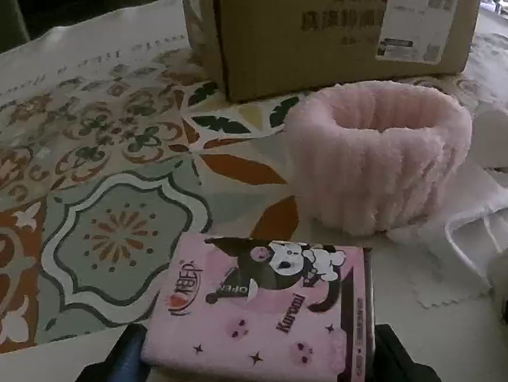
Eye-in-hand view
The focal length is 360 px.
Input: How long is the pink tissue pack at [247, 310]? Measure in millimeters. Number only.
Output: 69
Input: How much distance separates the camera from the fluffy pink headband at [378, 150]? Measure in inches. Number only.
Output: 4.8
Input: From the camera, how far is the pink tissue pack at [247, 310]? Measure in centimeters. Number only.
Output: 10.9
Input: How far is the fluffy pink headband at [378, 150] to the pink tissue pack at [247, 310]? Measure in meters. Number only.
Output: 0.072
